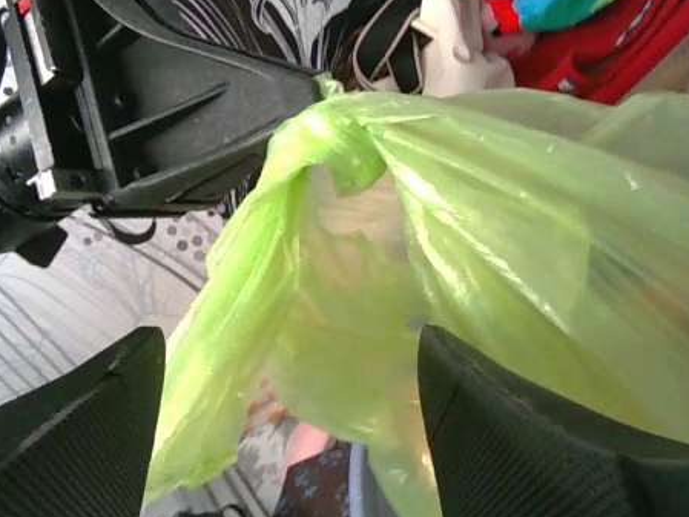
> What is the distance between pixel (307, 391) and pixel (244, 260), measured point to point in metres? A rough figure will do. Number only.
0.06
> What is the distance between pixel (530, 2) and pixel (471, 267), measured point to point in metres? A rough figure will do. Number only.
0.54
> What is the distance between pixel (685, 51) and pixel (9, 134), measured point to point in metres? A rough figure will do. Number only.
0.57
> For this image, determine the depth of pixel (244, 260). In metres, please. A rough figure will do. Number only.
0.16
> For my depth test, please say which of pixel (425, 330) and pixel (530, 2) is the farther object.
pixel (530, 2)
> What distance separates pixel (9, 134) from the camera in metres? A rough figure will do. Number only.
0.23
